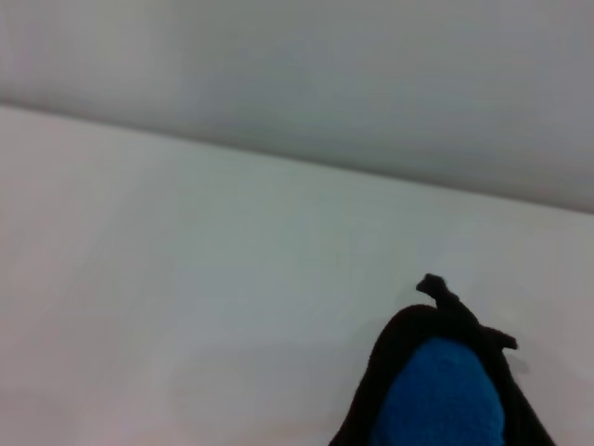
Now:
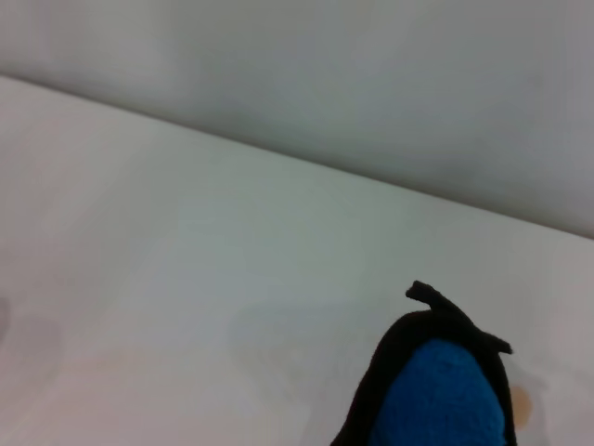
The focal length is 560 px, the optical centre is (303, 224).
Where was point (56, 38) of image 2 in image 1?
[30, 43]
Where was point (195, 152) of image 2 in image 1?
[212, 172]
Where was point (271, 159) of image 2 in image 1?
[313, 175]
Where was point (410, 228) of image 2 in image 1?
[522, 248]
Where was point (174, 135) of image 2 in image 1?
[182, 154]
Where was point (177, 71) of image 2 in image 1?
[189, 73]
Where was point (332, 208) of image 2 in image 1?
[409, 229]
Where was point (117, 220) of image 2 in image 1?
[119, 260]
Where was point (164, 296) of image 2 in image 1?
[198, 357]
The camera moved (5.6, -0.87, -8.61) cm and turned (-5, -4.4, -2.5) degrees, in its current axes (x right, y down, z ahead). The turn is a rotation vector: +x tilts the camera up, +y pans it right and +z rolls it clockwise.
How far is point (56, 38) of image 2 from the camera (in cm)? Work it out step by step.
Same point in image 1: (30, 43)
Lens distortion: small
With the camera's turn undone = (30, 43) rotated by (5, 4.4, 2.5) degrees = (83, -17)
Disparity in y = -17 - 38 = -55 px
Pixels from centre = -17 - 224 = -241 px
Depth = (focal length * move down - pixels from centre * move ahead) / disparity = (560 * (-0.87) - (-241) * (-8.61)) / (-55) = (-487.2 - 2075.01) / (-55) = -2562.21 / (-55) = 46.6 cm
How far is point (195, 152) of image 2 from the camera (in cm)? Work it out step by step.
Same point in image 1: (212, 172)
Lens distortion: small
With the camera's turn undone = (212, 172) rotated by (5, 4.4, 2.5) degrees = (258, 120)
Disparity in x = 258 - 195 = 63 px
Pixels from centre = 258 - 303 = -45 px
Depth = (focal length * move right - pixels from centre * move ahead) / disparity = (560 * 5.6 - (-45) * (-8.61)) / 63 = (3136 - 387.45) / 63 = 2748.55 / 63 = 43.6 cm
